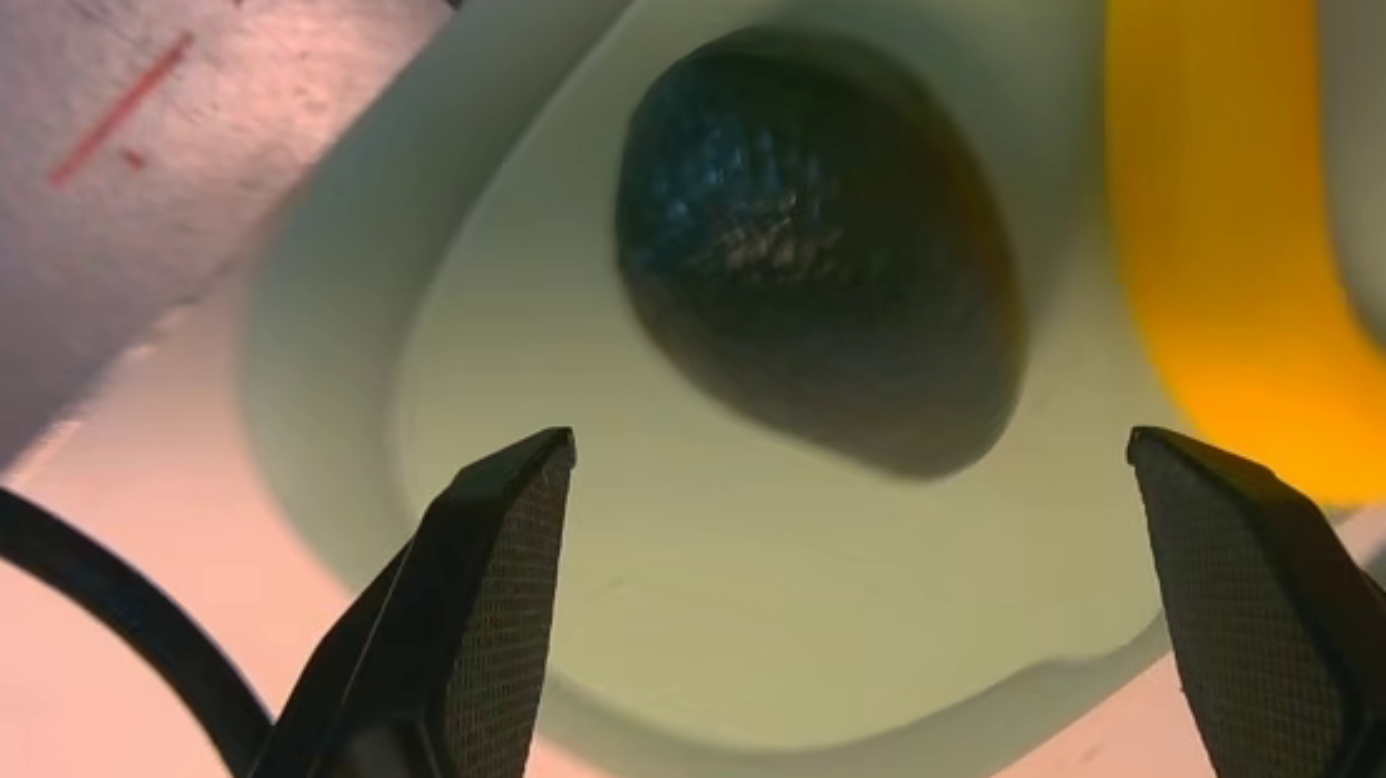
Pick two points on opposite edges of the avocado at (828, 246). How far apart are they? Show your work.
Physical size ≈ 6.6 cm
Edges: (761, 424), (898, 65)
Apparent size = √((898 − 761)² + (424 − 65)²) = 384 px
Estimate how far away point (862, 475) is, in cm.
20.3
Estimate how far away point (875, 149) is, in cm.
14.5
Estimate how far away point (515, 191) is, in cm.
17.4
